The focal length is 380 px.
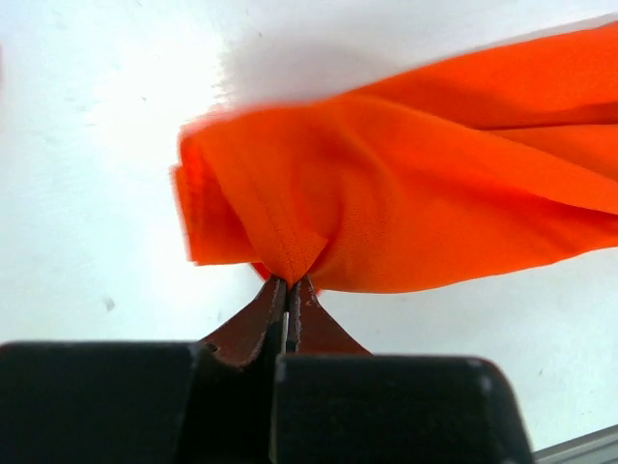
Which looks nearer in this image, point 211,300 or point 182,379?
point 182,379

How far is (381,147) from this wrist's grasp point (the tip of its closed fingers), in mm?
109

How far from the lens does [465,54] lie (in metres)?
0.243

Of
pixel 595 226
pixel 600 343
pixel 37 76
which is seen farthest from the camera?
pixel 600 343

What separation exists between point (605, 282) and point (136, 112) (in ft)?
1.322

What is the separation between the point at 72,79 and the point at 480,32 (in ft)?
0.834

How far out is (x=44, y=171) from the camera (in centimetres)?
23.4

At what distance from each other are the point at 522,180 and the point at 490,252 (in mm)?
47

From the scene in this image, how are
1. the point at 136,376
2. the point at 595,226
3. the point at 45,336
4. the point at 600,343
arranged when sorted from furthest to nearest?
the point at 600,343, the point at 45,336, the point at 595,226, the point at 136,376

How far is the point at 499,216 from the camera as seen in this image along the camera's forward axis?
23.4 cm

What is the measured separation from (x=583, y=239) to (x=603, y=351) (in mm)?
195

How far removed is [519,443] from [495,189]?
0.227 m

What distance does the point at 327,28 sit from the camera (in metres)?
0.229

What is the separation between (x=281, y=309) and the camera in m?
0.102

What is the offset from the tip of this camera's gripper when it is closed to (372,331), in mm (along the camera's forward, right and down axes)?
(165, 60, 63)

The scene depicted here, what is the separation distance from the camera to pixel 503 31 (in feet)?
0.804

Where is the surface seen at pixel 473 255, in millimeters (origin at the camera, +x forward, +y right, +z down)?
(232, 103, 13)

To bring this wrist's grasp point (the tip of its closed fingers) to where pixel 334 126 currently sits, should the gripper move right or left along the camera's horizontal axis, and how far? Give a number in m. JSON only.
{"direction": "right", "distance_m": 0.021}

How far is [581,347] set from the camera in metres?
0.358

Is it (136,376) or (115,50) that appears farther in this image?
(115,50)

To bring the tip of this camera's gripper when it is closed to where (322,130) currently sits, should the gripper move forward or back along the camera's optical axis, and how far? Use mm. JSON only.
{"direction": "forward", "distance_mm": 67}

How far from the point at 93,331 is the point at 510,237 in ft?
0.974

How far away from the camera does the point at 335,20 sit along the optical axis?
0.228 metres

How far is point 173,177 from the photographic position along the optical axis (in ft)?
0.806

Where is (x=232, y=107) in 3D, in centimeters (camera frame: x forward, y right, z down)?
(23.7, -4.7, -7.9)

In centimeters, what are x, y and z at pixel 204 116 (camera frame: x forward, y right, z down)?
(23.6, -6.5, -7.4)
